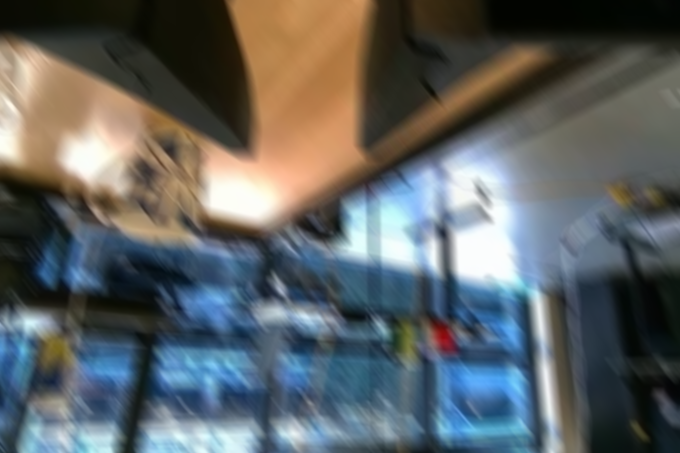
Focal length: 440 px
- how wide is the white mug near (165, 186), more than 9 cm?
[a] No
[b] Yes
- [b] Yes
